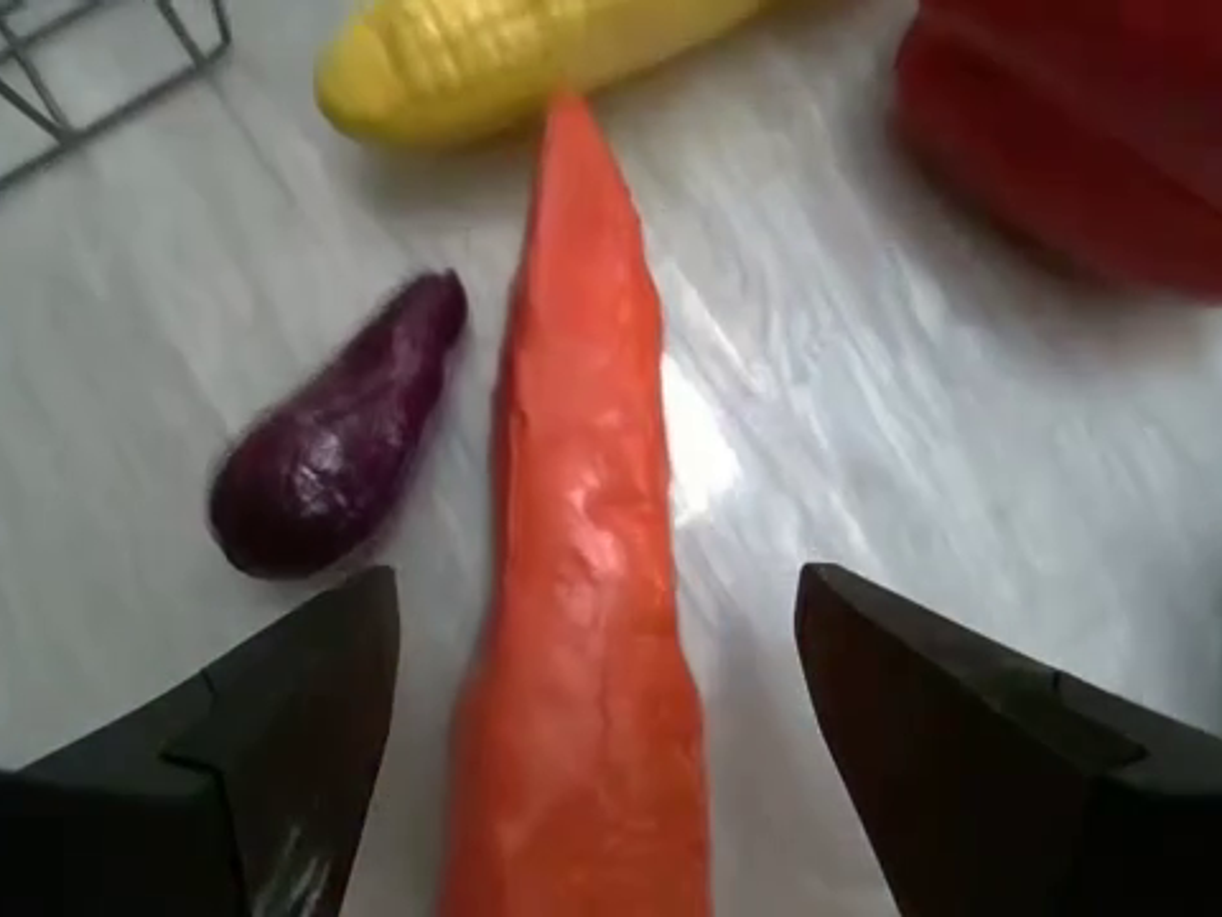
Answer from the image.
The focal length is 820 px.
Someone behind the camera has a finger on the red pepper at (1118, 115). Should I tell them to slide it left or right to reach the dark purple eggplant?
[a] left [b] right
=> [a]
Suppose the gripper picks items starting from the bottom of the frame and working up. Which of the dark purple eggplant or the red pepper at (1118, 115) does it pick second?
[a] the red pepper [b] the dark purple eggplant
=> [a]
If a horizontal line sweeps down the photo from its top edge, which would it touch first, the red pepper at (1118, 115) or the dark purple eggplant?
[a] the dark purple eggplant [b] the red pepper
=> [b]
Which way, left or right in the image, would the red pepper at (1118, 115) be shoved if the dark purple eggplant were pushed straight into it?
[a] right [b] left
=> [a]
